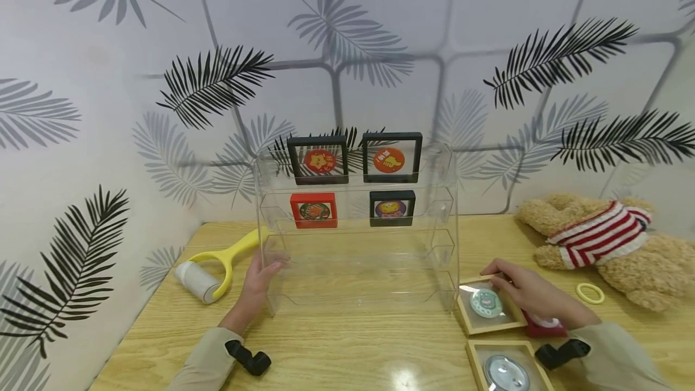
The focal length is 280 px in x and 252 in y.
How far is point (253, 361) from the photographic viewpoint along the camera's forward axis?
39.6 centimetres

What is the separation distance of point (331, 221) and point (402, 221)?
0.12 metres

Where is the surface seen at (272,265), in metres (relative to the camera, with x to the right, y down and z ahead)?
(-0.117, 0.122, 0.447)

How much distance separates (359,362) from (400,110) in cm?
47.8

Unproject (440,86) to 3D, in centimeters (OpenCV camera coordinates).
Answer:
(17.4, -22.3, 51.6)

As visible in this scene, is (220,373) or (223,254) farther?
(223,254)

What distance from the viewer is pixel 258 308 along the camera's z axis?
0.44m

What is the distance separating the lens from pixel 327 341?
44.5 centimetres

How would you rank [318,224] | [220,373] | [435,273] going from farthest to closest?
1. [435,273]
2. [318,224]
3. [220,373]

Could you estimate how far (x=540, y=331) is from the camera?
42.3 cm

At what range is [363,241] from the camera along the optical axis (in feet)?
2.06

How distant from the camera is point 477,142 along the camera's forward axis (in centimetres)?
57.9

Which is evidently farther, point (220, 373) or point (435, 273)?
point (435, 273)

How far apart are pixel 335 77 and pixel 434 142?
9.56 inches

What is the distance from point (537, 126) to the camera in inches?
22.11

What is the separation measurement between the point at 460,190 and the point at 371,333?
39.9cm

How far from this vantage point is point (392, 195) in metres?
0.44

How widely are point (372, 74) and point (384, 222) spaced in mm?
286

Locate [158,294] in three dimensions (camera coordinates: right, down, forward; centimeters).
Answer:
(-36.3, 20.9, 54.1)

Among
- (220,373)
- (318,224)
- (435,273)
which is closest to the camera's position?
(220,373)

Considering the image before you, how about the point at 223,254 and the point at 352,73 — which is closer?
the point at 352,73

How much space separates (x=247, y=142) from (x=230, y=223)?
0.863 ft

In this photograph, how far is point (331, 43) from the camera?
46.8 cm
